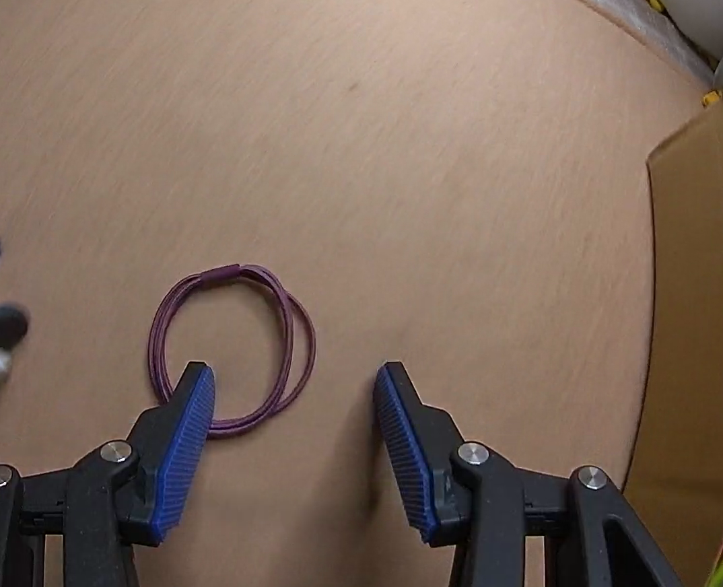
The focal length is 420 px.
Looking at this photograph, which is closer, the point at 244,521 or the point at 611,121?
the point at 244,521

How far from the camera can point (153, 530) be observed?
5.9 centimetres

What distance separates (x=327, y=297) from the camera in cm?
13.8

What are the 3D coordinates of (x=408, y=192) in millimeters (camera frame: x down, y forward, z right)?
(-36, 149, 18)

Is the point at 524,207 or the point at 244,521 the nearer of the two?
the point at 244,521

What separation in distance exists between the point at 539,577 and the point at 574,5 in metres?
0.309

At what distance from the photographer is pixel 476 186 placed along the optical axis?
154 mm

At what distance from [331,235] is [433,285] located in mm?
40

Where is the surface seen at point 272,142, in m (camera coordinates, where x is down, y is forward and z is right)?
(-0.056, 0.144, -0.032)

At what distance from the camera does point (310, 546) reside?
0.123 metres

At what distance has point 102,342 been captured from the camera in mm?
122

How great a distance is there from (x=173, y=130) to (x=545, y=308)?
15.9cm

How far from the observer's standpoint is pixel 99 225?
5.05 inches

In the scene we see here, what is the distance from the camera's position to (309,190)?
143mm

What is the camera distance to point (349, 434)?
0.432 ft

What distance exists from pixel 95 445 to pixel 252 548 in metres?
0.065
